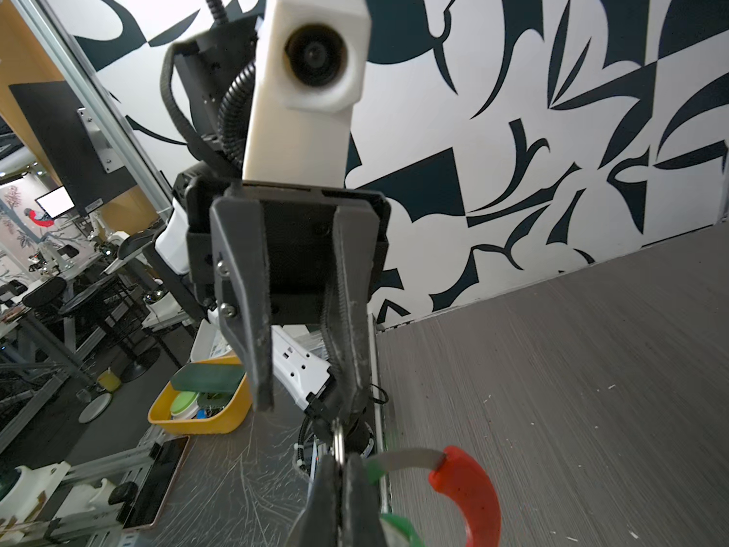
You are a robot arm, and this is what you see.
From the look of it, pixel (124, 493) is 593 mm from the camera.
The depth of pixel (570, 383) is 504 mm.
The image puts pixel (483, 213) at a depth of 689 mm.
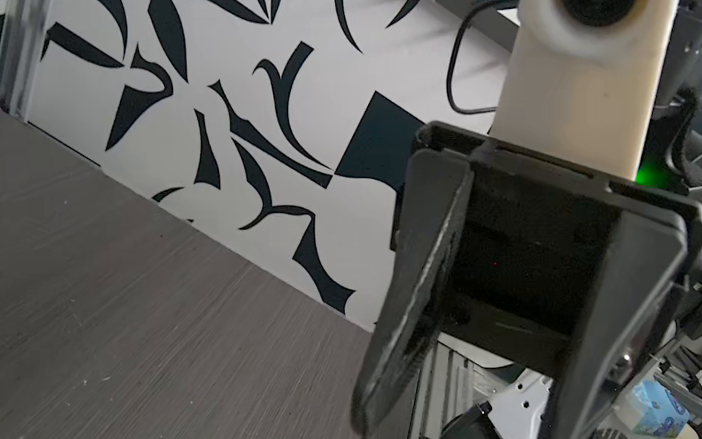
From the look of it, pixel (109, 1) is 773 mm from the camera.
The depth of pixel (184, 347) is 591 mm.
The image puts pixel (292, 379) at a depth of 621 mm.
